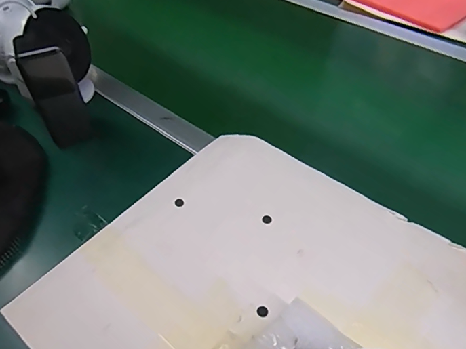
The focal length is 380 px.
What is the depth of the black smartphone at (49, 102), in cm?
46.2
